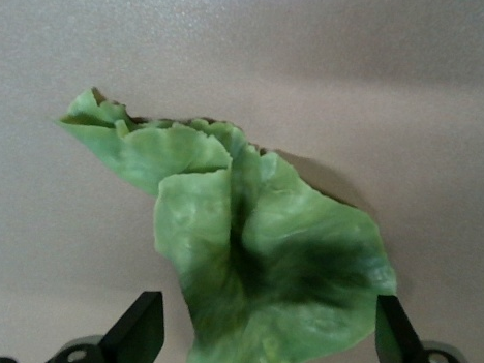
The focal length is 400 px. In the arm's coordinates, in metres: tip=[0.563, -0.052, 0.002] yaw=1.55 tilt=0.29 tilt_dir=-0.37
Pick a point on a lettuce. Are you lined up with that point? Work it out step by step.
Lettuce: at (250, 265)
Spot straight below the gripper: (269, 317)
Offset right in the picture ≈ -0.006 m
Offset up in the picture ≈ 0.029 m
Picture right, in the arm's axes = (cos(yaw), sin(yaw)) = (cos(1.55), sin(1.55)) = (0.021, 1.000)
Picture up, in the arm's axes = (-sin(yaw), cos(yaw)) = (-1.000, 0.021)
Move = offset right × picture right + offset up × picture up = -0.006 × (0.021, 1.000) + 0.029 × (-1.000, 0.021) = (-0.029, -0.005) m
New position = tip + move = (0.563, -0.052) + (-0.029, -0.005) = (0.534, -0.057) m
Length of the move = √((-0.029)² + (-0.005)²) = 0.029 m
Lined up (within 0.02 m)? 0.029 ≥ 0.02, so no
